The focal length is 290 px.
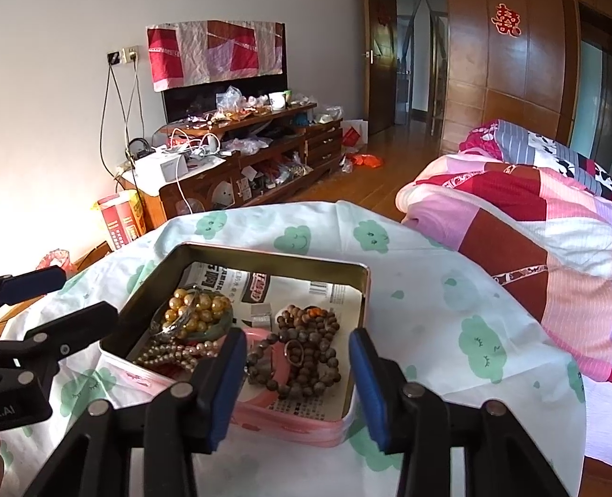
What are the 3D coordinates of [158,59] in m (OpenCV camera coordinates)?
(-0.655, -0.875, 0.982)

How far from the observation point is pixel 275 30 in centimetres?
143.2

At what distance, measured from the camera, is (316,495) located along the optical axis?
0.13 metres

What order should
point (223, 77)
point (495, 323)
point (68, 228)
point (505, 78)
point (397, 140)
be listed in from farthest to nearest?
point (397, 140) > point (505, 78) > point (223, 77) > point (68, 228) > point (495, 323)

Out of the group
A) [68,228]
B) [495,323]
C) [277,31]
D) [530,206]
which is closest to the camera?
[495,323]

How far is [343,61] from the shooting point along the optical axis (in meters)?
2.25

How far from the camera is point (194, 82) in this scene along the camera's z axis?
3.924 feet

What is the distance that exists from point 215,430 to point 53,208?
4.917 feet

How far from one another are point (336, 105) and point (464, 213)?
230.9 centimetres

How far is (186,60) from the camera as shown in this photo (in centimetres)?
109.8

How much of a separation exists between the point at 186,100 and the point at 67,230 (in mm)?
899

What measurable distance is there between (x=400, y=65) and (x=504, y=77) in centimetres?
175.2

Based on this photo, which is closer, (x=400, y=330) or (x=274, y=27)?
(x=400, y=330)

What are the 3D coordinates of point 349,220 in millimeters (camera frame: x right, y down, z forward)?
(57, -37, 373)

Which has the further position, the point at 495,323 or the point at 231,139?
the point at 231,139

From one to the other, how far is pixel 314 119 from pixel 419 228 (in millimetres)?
1462

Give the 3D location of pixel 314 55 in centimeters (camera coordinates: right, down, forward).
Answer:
(8.4, -154.6, 193.1)

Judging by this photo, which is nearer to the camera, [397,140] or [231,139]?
[231,139]

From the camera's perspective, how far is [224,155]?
47.85 inches

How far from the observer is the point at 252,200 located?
148.9 cm

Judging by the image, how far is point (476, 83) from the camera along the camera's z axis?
2.03 m

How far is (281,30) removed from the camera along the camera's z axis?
1.47m

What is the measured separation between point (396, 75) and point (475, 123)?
58.82 inches
